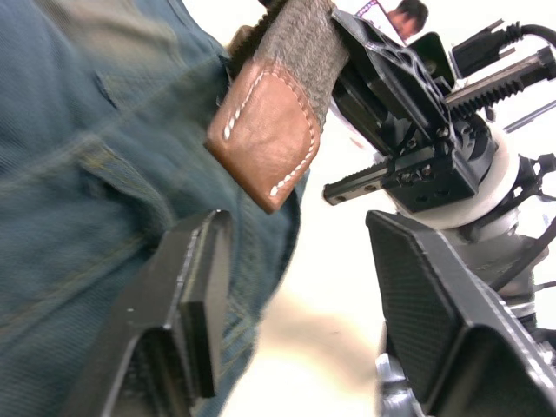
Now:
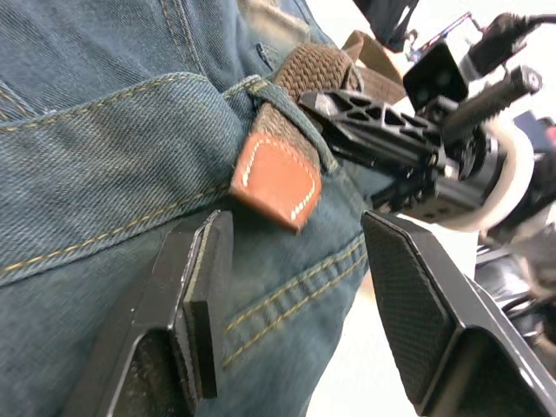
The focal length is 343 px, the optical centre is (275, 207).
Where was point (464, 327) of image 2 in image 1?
on the gripper
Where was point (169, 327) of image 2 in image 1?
on the gripper
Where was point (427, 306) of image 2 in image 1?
on the gripper
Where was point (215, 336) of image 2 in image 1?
on the gripper
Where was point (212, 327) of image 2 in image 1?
on the gripper
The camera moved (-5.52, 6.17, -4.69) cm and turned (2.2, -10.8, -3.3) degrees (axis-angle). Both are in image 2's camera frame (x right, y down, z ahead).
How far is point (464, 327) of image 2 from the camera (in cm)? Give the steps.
Match in image 1: it moves with the camera, so can't triangulate
Estimated depth ≈ 5.5 cm
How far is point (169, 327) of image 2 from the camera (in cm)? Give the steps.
Match in image 1: it moves with the camera, so can't triangulate
Estimated depth ≈ 5.5 cm
